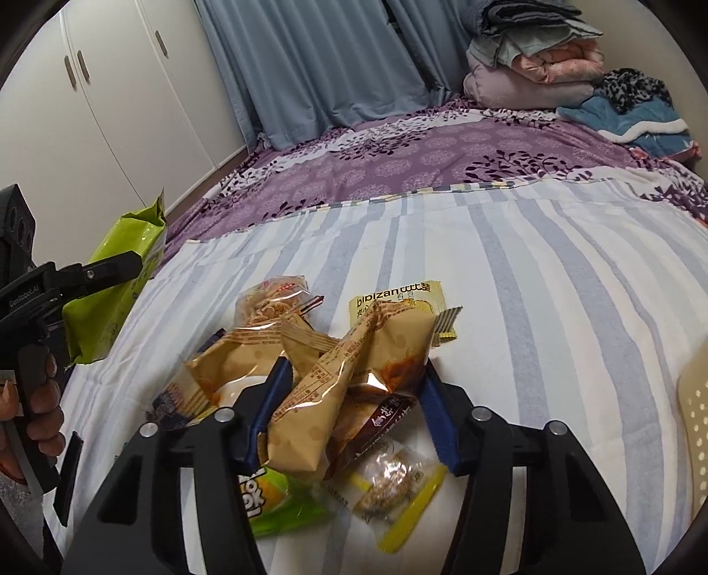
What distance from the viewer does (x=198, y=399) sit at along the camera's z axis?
0.592ft

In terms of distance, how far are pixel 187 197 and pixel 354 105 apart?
88.0 cm

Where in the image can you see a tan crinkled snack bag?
(350, 389)

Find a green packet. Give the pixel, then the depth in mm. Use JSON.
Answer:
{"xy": [275, 500], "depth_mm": 104}

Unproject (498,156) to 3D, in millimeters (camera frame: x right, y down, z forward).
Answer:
(348, -323, 529)

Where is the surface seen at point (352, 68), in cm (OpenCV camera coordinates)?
(-0.5, -104.4, 96.1)

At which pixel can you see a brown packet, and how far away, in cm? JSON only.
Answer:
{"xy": [381, 425], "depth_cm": 10.5}

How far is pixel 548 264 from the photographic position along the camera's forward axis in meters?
0.19

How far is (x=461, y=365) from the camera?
153 mm

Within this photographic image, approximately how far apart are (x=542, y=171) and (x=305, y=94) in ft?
3.68

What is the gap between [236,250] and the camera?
527 millimetres

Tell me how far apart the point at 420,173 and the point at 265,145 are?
1104 millimetres

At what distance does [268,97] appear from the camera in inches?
42.03

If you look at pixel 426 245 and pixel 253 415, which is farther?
pixel 426 245

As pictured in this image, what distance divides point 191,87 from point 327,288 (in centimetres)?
131.8

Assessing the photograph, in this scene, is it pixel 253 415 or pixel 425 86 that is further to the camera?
pixel 425 86

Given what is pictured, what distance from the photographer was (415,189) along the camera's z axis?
51.6 cm

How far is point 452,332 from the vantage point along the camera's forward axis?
17.4 centimetres

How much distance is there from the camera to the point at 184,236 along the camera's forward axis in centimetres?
79.1

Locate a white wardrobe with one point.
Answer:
[111,102]

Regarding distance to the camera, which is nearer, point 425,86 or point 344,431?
point 344,431

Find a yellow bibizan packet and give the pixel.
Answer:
(399,296)
